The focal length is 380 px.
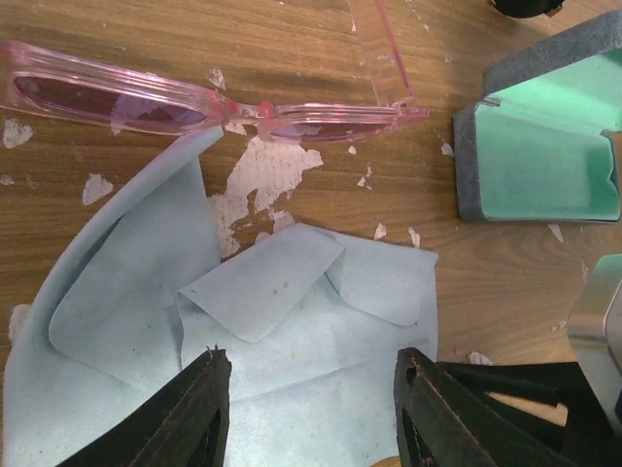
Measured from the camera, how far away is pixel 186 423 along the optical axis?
0.225 ft

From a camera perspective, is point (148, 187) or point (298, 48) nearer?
point (148, 187)

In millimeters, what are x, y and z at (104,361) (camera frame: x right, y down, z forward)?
(-66, 40, 122)

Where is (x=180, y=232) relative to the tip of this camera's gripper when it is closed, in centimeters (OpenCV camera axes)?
(-4.7, -3.6, 4.2)

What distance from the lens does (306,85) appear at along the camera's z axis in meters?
0.172

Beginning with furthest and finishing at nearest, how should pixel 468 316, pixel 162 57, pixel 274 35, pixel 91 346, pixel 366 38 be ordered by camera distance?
pixel 468 316, pixel 366 38, pixel 274 35, pixel 162 57, pixel 91 346

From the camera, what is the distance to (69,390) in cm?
11.7

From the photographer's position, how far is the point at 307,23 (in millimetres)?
174

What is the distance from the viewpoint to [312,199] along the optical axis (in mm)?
170

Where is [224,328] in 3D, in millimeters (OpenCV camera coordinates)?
(-32, 34, 143)

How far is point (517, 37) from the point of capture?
257 mm

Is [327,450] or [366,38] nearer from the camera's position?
[327,450]

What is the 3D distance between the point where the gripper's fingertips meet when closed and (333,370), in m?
0.080

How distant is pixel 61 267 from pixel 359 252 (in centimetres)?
11.7

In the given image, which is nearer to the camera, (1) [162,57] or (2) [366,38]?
(1) [162,57]

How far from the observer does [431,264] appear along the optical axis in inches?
7.94

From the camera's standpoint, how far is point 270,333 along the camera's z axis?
0.157 metres

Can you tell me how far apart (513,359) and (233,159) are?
0.678ft

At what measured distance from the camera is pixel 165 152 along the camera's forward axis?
125 mm

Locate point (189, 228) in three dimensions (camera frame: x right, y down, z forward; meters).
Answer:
(-0.044, -0.003, 0.139)

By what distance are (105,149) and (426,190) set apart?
0.153 metres

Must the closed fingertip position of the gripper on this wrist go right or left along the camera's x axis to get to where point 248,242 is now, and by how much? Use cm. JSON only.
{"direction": "left", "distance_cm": 2.5}

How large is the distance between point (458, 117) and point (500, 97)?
25 millimetres

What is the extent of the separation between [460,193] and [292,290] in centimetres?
11.6

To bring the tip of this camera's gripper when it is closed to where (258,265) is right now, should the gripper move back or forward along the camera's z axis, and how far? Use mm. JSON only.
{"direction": "forward", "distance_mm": 54}

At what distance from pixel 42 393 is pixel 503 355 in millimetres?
232

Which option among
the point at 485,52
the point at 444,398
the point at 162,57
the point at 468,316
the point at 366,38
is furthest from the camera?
the point at 485,52
